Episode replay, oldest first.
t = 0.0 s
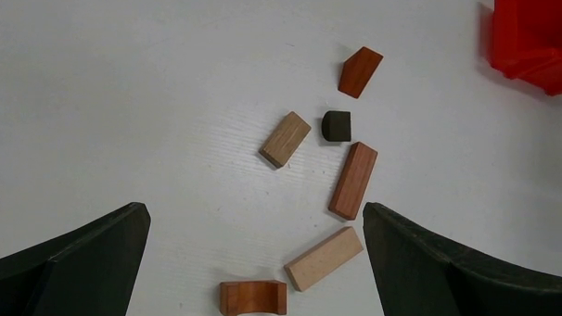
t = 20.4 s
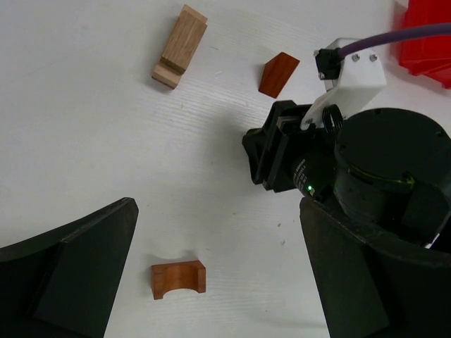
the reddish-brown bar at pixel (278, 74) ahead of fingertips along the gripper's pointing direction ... 0.25 m.
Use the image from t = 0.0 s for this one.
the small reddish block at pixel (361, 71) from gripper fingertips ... 0.34 m.
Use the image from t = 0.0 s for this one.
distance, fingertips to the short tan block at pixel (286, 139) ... 0.25 m.
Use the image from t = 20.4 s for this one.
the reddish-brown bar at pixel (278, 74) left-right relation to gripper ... Right.
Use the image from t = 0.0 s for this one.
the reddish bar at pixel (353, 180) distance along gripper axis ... 0.17 m.
